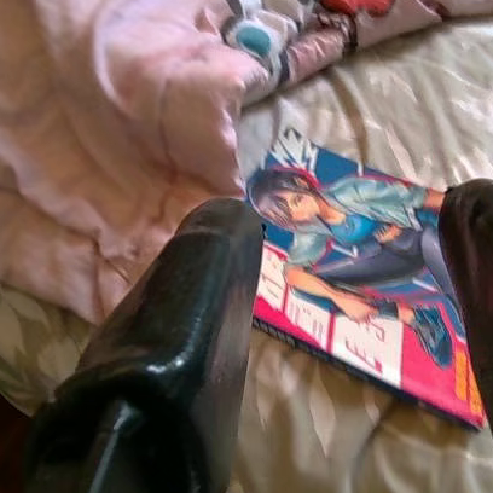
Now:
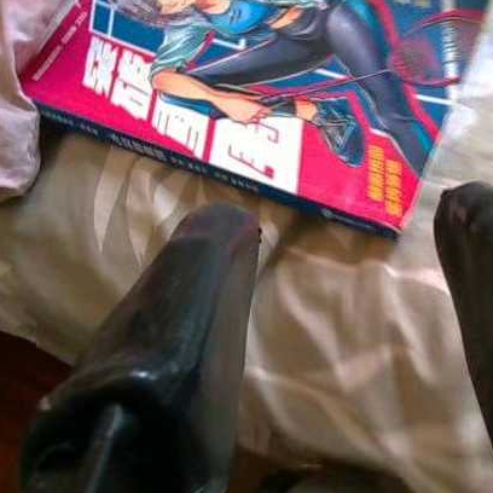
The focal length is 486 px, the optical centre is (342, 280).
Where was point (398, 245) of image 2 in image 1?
[475, 437]
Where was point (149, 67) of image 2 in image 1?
[282, 264]
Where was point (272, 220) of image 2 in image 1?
[374, 402]
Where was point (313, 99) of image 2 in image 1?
[411, 306]
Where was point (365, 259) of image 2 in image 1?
[449, 444]
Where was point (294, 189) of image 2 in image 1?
[397, 383]
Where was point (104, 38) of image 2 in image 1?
hidden
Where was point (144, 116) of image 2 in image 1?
[279, 307]
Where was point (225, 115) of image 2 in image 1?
[343, 312]
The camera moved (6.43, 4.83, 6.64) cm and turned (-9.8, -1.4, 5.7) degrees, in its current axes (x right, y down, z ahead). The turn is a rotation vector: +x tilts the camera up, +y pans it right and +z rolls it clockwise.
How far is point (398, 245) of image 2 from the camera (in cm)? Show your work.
In image 1: (475, 437)
Lens distortion: small
With the camera's turn undone = (475, 437) rotated by (9.8, 1.4, -5.7) degrees = (493, 336)
Parallax in x = 493 - 398 = 95 px
Pixels from centre = 493 - 342 = 151 px
Depth = (focal length × move right - pixels from centre × move ahead) / parallax = (486 × 6.43 - 151 × 6.64) / 95 = (3124.98 - 1002.64) / 95 = 2122.34 / 95 = 22.3 cm
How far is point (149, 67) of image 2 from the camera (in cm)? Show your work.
In image 1: (282, 264)
Lens distortion: small
With the camera's turn undone = (282, 264) rotated by (9.8, 1.4, -5.7) degrees = (287, 185)
Parallax in x = 287 - 149 = 138 px
Pixels from centre = 287 - 342 = -55 px
Depth = (focal length × move right - pixels from centre × move ahead) / parallax = (486 × 6.43 - (-55) × 6.64) / 138 = (3124.98 - (-365.2)) / 138 = 3490.18 / 138 = 25.3 cm
